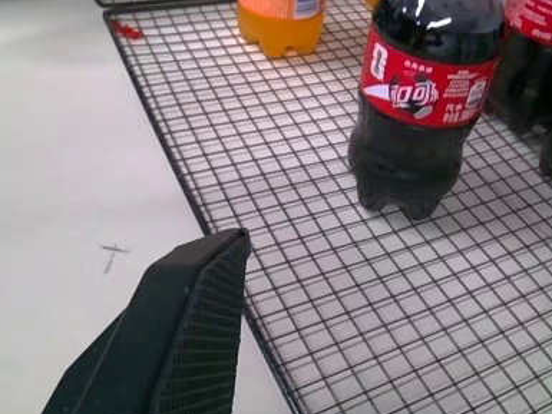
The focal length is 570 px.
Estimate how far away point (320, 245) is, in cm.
29.0
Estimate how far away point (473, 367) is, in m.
0.253
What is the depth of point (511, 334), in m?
0.270
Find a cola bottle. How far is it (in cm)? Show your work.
Pixel: (430, 59)
Opposite edges: (369, 33), (496, 62)
Apparent span = sqrt((496 - 369)^2 + (62 - 33)^2) = 130 px
Physical span: about 5.9 cm
Depth = focal length * physical span / apparent span = 570 * 5.9 / 130 = 25.9 cm
